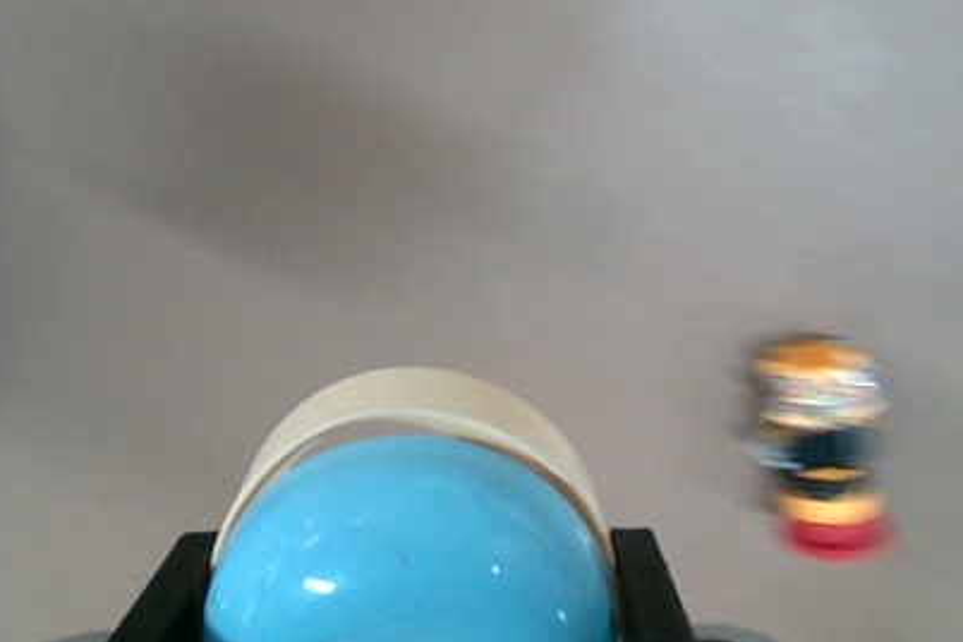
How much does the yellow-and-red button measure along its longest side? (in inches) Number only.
3.2
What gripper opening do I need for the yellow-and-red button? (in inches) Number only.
1.9
